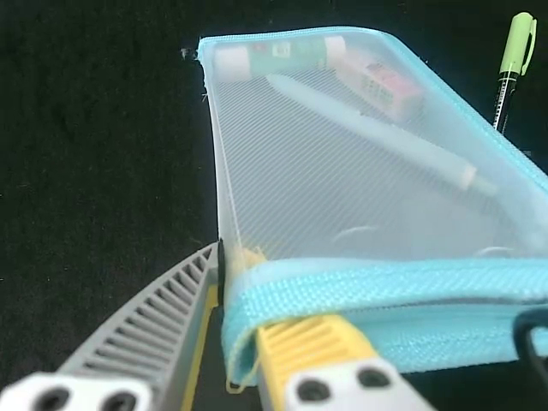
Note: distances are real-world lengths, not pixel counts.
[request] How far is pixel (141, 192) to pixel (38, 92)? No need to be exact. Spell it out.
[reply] Eleven centimetres
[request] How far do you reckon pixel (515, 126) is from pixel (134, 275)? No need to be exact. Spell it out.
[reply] Twenty-nine centimetres
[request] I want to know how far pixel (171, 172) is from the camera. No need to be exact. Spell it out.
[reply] Twenty-seven centimetres
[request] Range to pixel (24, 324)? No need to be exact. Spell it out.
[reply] Twenty-eight centimetres
